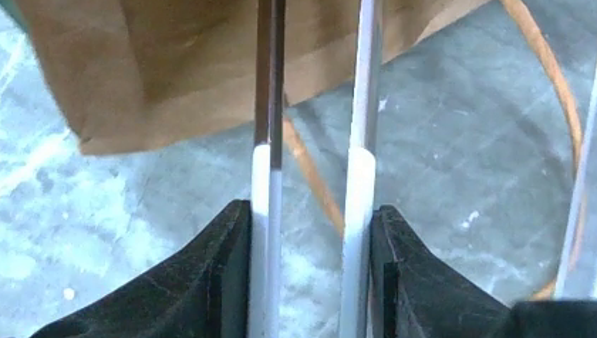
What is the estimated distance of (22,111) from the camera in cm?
22.0

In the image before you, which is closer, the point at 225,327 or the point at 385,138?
the point at 225,327

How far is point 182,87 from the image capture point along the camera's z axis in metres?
0.199

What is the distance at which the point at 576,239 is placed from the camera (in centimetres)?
19.3

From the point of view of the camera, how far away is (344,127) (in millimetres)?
206

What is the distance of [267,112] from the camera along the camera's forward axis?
0.165 m

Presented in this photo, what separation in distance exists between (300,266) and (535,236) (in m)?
0.076

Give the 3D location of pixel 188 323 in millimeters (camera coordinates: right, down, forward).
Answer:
(-16, 22, 91)

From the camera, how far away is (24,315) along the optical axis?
0.697 ft

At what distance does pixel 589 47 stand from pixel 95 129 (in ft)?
0.534

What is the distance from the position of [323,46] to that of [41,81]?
0.100 meters

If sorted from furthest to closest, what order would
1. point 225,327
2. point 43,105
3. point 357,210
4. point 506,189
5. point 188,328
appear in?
point 43,105, point 506,189, point 357,210, point 225,327, point 188,328

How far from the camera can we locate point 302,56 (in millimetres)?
201

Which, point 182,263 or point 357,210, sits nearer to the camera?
point 182,263

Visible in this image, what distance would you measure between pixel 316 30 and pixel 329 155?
0.135 ft

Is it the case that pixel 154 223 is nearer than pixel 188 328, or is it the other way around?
pixel 188 328

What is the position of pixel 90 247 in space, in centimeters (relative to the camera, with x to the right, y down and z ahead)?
(-6.9, 2.6, 21.2)

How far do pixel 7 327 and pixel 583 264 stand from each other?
19.0 centimetres

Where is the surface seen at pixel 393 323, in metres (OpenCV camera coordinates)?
(0.017, 0.027, 0.107)

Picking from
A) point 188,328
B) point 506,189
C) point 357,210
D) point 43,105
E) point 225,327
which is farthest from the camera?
point 43,105

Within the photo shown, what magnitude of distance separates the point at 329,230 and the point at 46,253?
0.095 meters

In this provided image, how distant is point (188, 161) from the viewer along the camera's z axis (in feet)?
0.692

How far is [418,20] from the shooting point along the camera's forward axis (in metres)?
0.193
